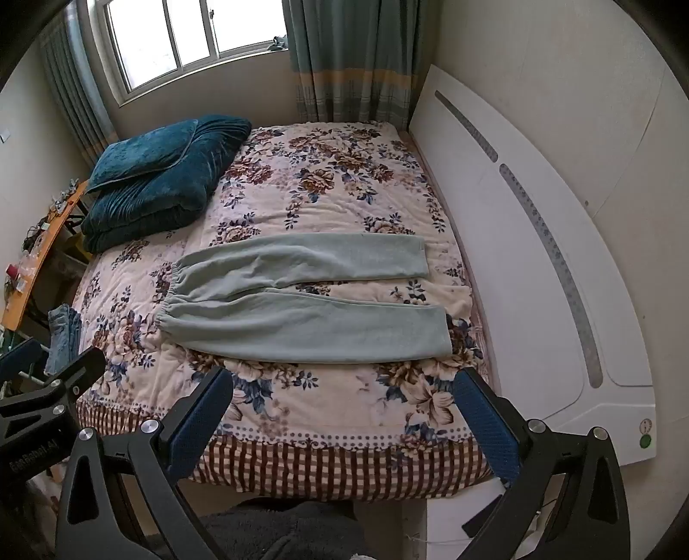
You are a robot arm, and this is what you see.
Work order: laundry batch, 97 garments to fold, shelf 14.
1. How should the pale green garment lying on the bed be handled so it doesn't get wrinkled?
Smooth it flat and line up its two legs before folding one neatly over the other.
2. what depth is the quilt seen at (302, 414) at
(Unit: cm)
66.5 centimetres
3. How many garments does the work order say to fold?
The work order says to fold 97 garments.
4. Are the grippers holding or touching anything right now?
No, the grippers are open and aren't holding anything.
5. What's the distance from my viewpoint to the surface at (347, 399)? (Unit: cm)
68.7 centimetres
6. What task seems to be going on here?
Folding pants on a bed.
